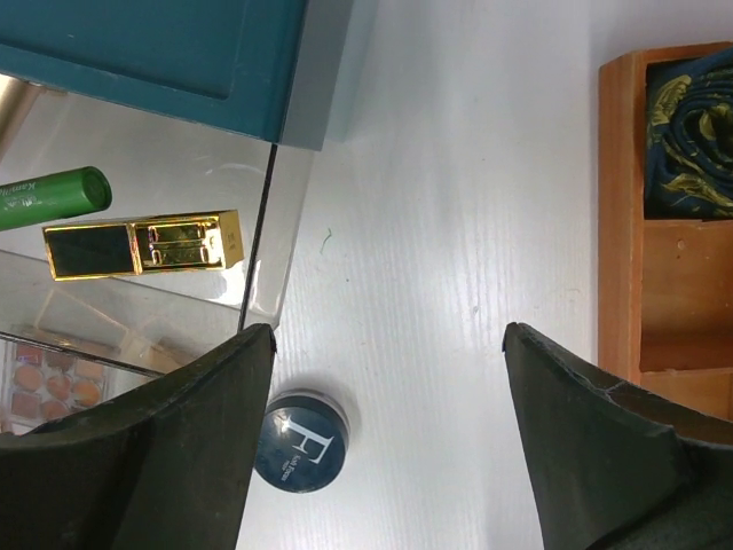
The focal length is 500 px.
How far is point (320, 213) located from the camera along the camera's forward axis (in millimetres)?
312

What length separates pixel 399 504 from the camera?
35.4 cm

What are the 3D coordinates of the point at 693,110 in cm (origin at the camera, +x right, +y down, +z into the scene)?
(16.9, -8.5, 24.6)

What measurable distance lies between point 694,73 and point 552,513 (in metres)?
0.208

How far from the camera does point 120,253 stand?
20.6 centimetres

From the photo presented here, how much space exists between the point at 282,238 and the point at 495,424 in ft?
0.622

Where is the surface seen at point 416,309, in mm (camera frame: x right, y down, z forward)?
(33, 23, 321)

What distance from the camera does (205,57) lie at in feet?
0.455

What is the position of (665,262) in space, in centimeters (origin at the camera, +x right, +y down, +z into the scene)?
(18.6, -0.8, 29.7)

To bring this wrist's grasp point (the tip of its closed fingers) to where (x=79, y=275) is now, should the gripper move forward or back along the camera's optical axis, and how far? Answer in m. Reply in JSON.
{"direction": "forward", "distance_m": 0.060}

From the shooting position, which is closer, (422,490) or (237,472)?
(237,472)

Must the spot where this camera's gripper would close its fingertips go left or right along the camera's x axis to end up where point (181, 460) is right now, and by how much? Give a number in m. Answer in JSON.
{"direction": "left", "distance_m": 0.038}

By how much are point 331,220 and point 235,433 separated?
21.0cm

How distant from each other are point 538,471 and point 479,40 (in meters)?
0.248

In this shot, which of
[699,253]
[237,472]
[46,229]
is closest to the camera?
[237,472]

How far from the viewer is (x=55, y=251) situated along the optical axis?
208 mm

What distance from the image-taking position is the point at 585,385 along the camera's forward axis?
0.091 meters

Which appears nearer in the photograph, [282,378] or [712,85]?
[712,85]

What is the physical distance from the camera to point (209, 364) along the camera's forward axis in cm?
10.8

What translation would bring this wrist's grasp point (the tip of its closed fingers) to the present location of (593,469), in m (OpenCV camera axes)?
(0.032, 0.016, -0.067)

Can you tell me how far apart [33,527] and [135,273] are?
0.163 meters

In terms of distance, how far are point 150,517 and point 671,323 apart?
0.322 metres

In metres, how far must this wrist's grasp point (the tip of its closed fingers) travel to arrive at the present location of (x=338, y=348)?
0.186

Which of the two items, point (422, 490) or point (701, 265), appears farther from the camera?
point (422, 490)

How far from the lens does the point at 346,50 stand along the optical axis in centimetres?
28.9

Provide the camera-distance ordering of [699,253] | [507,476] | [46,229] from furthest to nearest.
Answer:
[507,476]
[699,253]
[46,229]

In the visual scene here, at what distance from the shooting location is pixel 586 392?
0.087 metres
